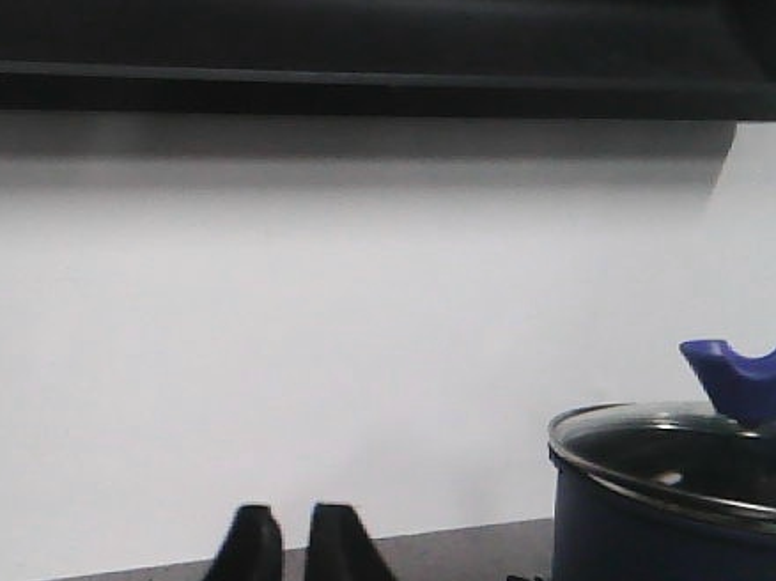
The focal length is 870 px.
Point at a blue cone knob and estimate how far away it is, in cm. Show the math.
Location: (753, 390)
Edges: (752, 427), (757, 359)
Span in the image = sqrt((757 - 752)**2 + (427 - 359)**2) = 68 px
Actual span ~ 3.0 cm
Depth = focal length * actual span / span in the image = 870 * 3.0 / 68 = 38.4 cm
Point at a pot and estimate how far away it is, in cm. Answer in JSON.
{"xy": [707, 558], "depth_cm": 32.9}
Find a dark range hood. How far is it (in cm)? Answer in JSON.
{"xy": [321, 22], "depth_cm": 53.4}
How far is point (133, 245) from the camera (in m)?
0.566
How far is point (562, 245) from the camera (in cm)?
65.2
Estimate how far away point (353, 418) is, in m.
0.634
